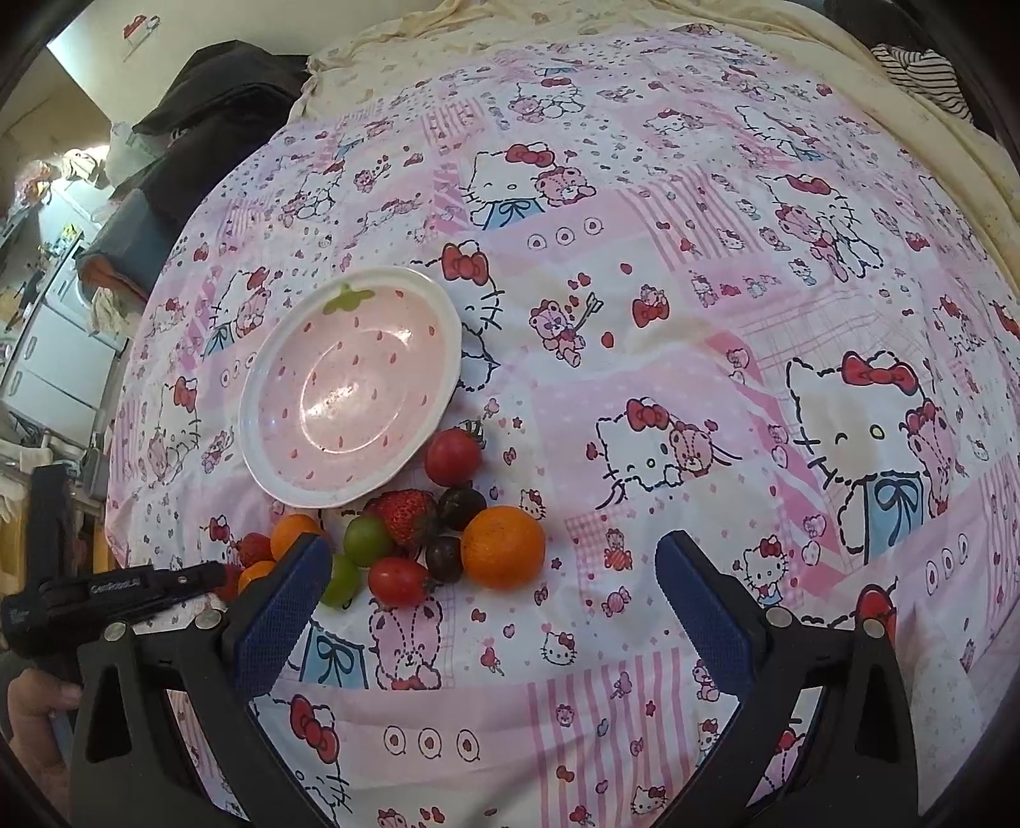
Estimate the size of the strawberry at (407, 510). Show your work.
Physical size ≈ 3.1 cm
Edges: (387, 531), (426, 491)
Size in pixels = sqrt((426 - 387)^2 + (531 - 491)^2) = 56 px
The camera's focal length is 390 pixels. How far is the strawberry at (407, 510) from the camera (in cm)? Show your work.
Distance = focal length * physical size / size in pixels = 390 * 3.1 / 56 = 21.6 cm
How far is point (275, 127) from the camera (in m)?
0.742
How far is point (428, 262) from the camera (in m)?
0.294
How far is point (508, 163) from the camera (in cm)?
32.1
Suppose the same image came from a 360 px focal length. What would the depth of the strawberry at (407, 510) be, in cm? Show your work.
Distance = focal length * physical size / size in pixels = 360 * 3.1 / 56 = 19.9 cm
